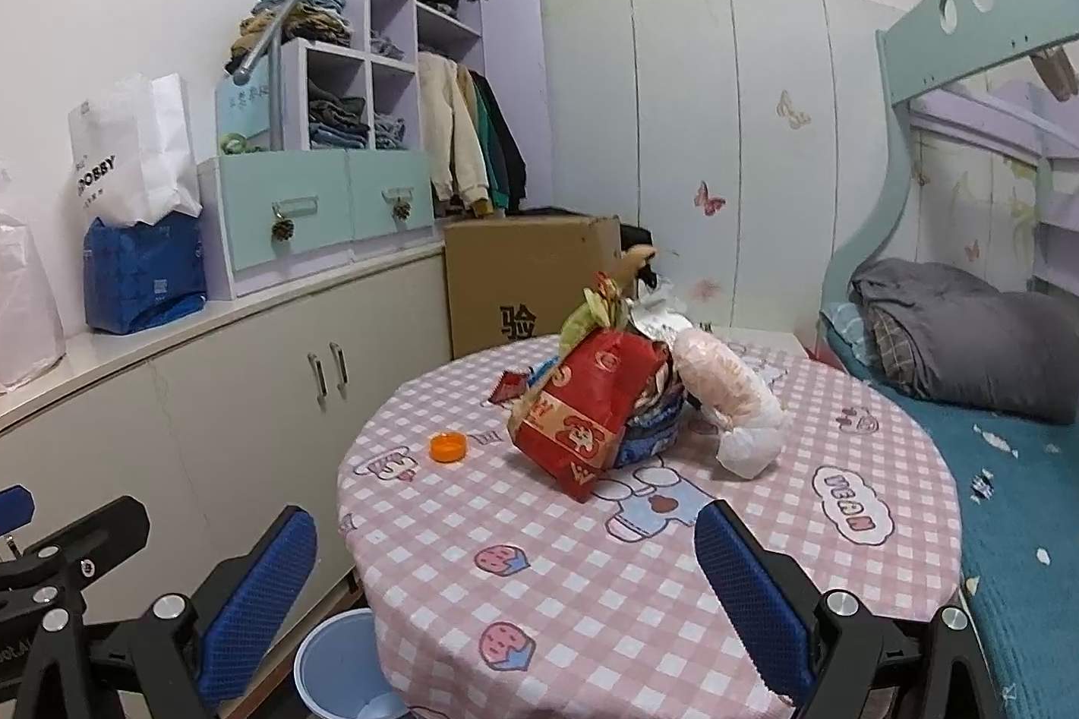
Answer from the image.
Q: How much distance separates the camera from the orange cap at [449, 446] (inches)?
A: I'd estimate 15.0 inches.
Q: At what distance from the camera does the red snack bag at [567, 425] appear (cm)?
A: Approximately 32.0 centimeters.
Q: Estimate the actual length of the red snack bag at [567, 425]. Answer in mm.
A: Estimated 114 millimeters.
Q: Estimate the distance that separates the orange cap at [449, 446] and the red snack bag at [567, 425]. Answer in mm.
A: My estimate is 111 millimeters.
